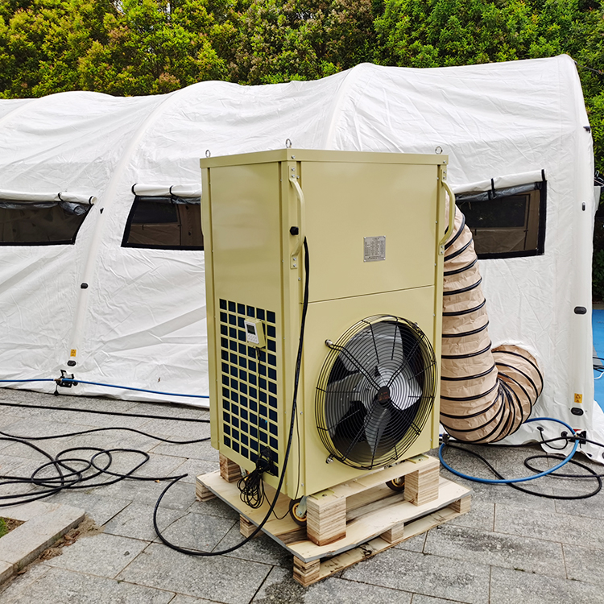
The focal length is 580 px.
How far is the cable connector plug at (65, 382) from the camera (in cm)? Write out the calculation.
Edge pixels: (53, 393), (77, 381)
Physical span ≈ 28.1 cm
Span in the image = √((77 − 53)² + (393 − 381)²) = 27 px
Depth = focal length × physical span ÷ span in the image = 580 × 28.1 ÷ 27 = 603.6 cm
